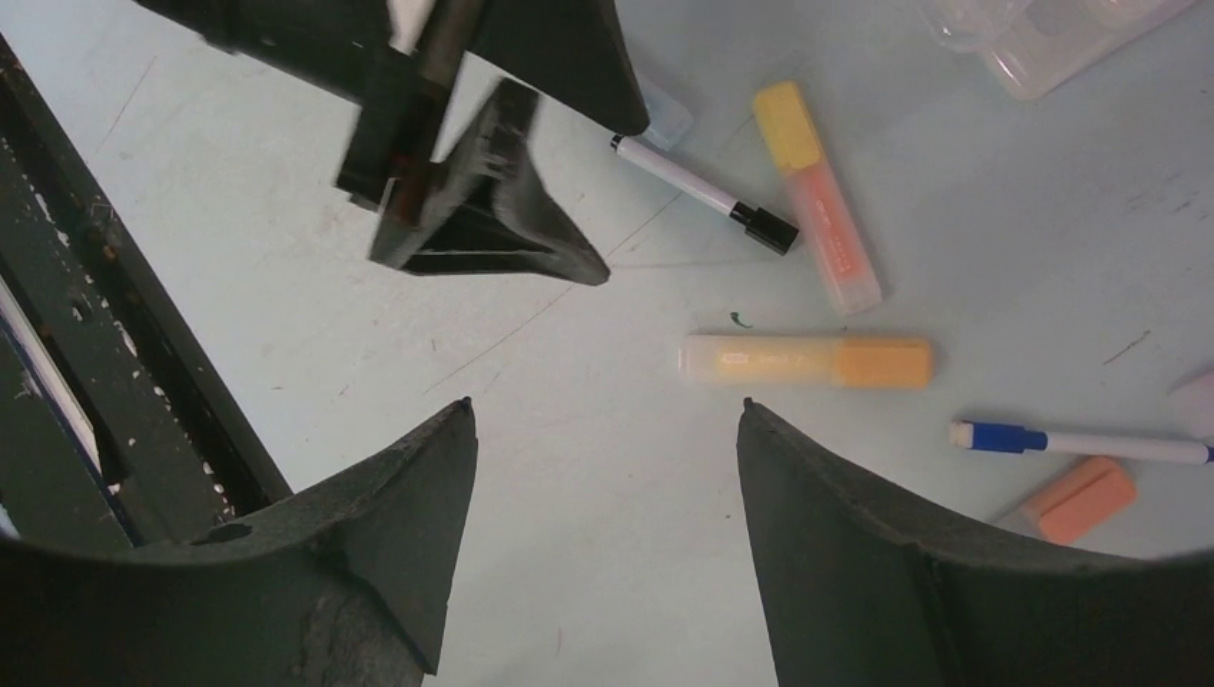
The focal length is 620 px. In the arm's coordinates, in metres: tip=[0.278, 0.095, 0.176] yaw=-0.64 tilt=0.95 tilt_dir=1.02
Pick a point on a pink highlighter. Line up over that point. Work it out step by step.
Pink highlighter: at (782, 113)
Spot straight below the gripper: (649, 394)
Offset right in the picture ~ 0.065 m
Offset up in the picture ~ 0.135 m
Picture right, in the arm's axes = (cos(yaw), sin(yaw)) = (cos(-0.64), sin(-0.64)) = (0.802, -0.597)
Picture up, in the arm's axes = (-sin(yaw), cos(yaw)) = (0.597, 0.802)
Move = offset right * picture right + offset up * picture up = 0.065 * (0.802, -0.597) + 0.135 * (0.597, 0.802) = (0.133, 0.069) m
New position = tip + move = (0.278, 0.095) + (0.133, 0.069) = (0.411, 0.164) m
Length of the move = sqrt(0.133**2 + 0.069**2) = 0.150 m
Lined up already (within 0.02 m)? 0.150 >= 0.02, so no
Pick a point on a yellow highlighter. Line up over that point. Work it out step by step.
Yellow highlighter: at (823, 361)
Spot straight below the gripper: (649, 394)
Offset right in the picture ~ 0.082 m
Offset up in the picture ~ 0.017 m
Picture right, in the arm's axes = (cos(yaw), sin(yaw)) = (cos(-0.64), sin(-0.64)) = (0.802, -0.597)
Picture up, in the arm's axes = (-sin(yaw), cos(yaw)) = (0.597, 0.802)
Move = offset right * picture right + offset up * picture up = 0.082 * (0.802, -0.597) + 0.017 * (0.597, 0.802) = (0.076, -0.035) m
New position = tip + move = (0.278, 0.095) + (0.076, -0.035) = (0.354, 0.060) m
Length of the move = sqrt(0.076**2 + (-0.035)**2) = 0.084 m
Lined up already (within 0.02 m)? 0.084 >= 0.02, so no
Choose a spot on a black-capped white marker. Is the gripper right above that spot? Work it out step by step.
Black-capped white marker: at (769, 229)
Spot straight below the gripper: (649, 394)
Offset right in the picture ~ 0.059 m
Offset up in the picture ~ 0.080 m
Picture right, in the arm's axes = (cos(yaw), sin(yaw)) = (cos(-0.64), sin(-0.64)) = (0.802, -0.597)
Picture up, in the arm's axes = (-sin(yaw), cos(yaw)) = (0.597, 0.802)
Move = offset right * picture right + offset up * picture up = 0.059 * (0.802, -0.597) + 0.080 * (0.597, 0.802) = (0.095, 0.029) m
New position = tip + move = (0.278, 0.095) + (0.095, 0.029) = (0.373, 0.124) m
Length of the move = sqrt(0.095**2 + 0.029**2) = 0.099 m
Lined up (within 0.02 m)? 0.099 >= 0.02, so no
